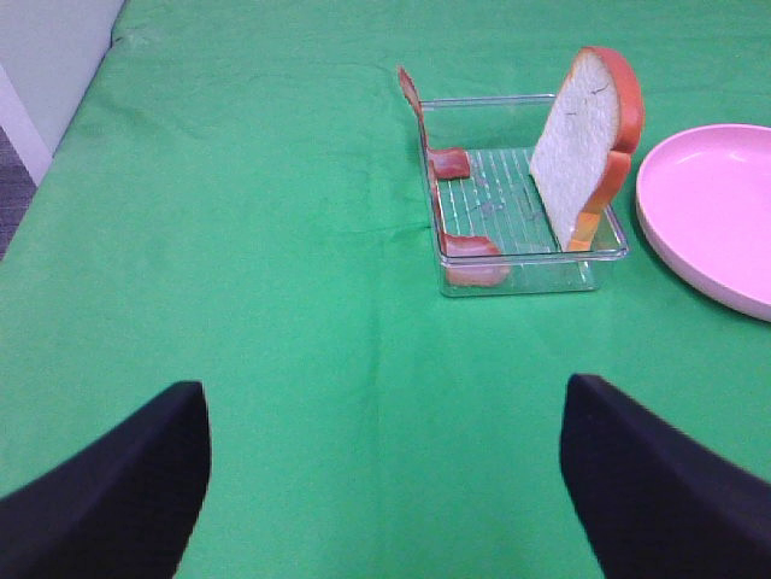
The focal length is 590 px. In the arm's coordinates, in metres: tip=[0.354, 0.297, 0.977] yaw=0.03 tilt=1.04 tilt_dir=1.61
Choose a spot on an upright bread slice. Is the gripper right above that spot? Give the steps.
Upright bread slice: pixel (588, 132)
Going straight down, the gripper lands: below the picture
Error right in the picture ≈ 0.148 m
Error up in the picture ≈ 0.286 m
Picture right, in the arm's axes = (cos(yaw), sin(yaw)) = (cos(0.03), sin(0.03)) = (1.000, 0.030)
Picture up, in the arm's axes = (-sin(yaw), cos(yaw)) = (-0.030, 1.000)
Move = error right × picture right + error up × picture up = 0.148 × (1.000, 0.030) + 0.286 × (-0.030, 1.000) = (0.139, 0.290) m
New position = tip + move = (0.354, 0.297) + (0.139, 0.290) = (0.493, 0.587) m
Distance to move = √(0.139² + 0.290²) = 0.322 m
Lined up (within 0.02 m)? 0.322 ≥ 0.02, so no
